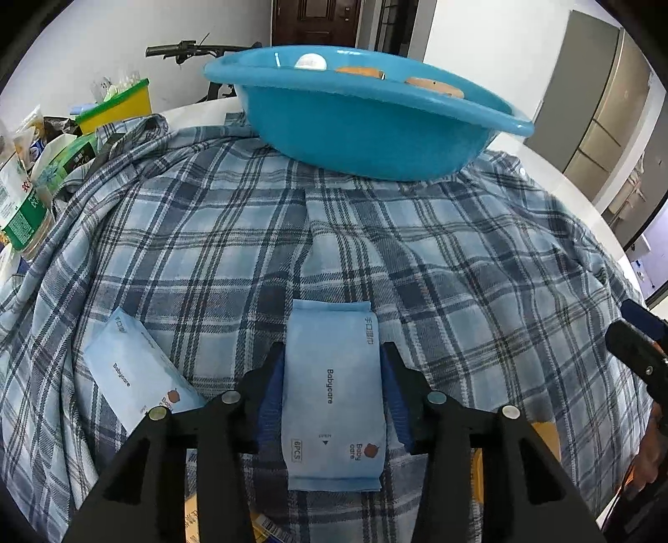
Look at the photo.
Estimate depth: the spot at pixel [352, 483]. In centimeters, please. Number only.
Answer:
8.4
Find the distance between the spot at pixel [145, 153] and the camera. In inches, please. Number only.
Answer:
6.4
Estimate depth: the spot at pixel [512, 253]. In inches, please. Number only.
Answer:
6.8
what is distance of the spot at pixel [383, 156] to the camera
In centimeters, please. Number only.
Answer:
17.1
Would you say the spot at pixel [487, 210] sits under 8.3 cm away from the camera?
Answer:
no
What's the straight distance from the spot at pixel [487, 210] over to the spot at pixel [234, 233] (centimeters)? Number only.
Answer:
21.9
